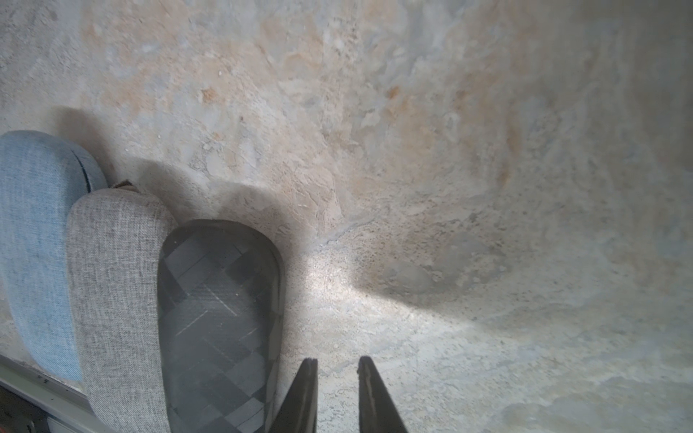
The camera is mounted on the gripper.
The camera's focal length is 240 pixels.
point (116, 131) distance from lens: 0.154 m.
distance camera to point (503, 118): 0.094 m.
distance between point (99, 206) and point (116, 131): 0.058 m.
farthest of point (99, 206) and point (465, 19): Point (99, 206).
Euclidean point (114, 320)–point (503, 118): 0.213 m.
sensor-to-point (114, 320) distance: 0.136 m.
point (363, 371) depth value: 0.085 m.
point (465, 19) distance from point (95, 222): 0.190 m.
